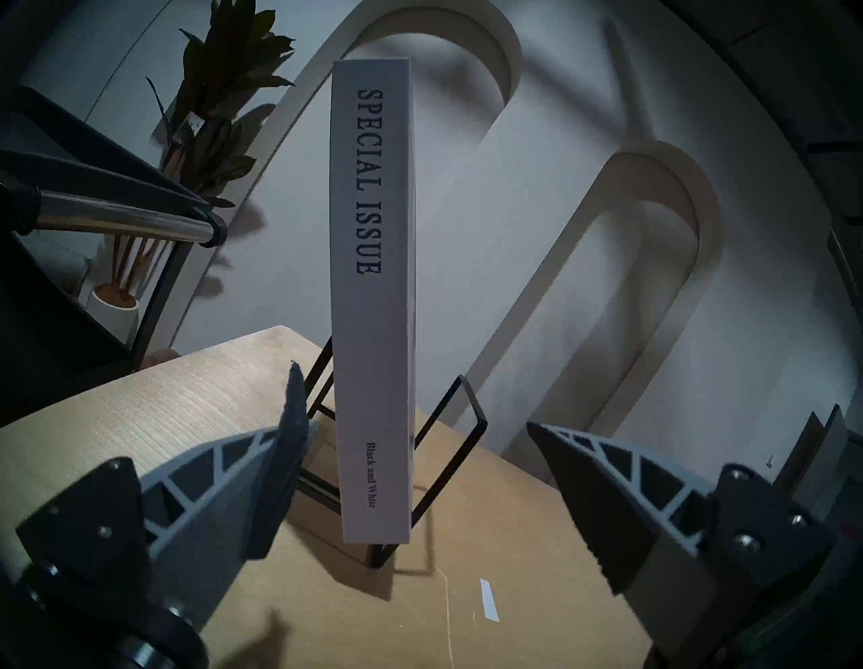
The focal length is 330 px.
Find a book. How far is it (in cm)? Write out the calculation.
Position in the image: (373, 226)
Edges: (331, 302), (415, 301)
Apparent size = √((415 − 331)² + (302 − 301)²) = 84 px
Actual size ≈ 4.1 cm
Depth = focal length × actual size ÷ apparent size = 330 × 4.1 ÷ 84 = 16.1 cm
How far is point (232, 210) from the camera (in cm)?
141.5
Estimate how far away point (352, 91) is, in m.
0.14
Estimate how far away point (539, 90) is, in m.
1.27
